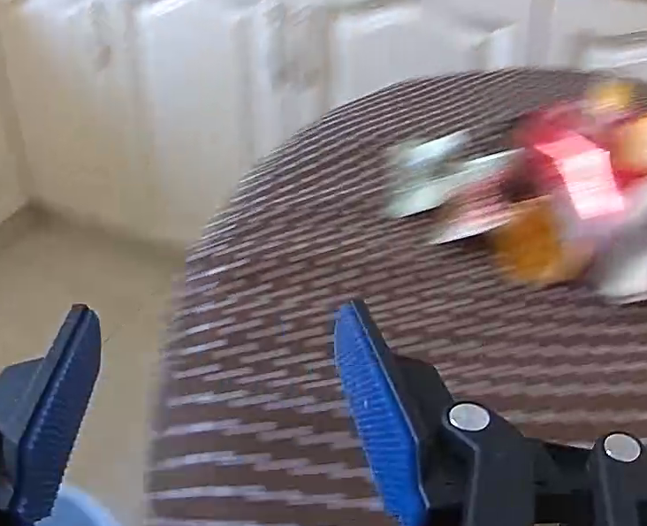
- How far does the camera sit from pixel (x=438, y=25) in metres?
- Looks like 0.764 meters.
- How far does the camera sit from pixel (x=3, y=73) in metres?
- Looks like 1.152 meters.
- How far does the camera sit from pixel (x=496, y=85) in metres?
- Looks like 0.429 meters.
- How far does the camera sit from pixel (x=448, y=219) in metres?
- Looks like 0.272 meters.
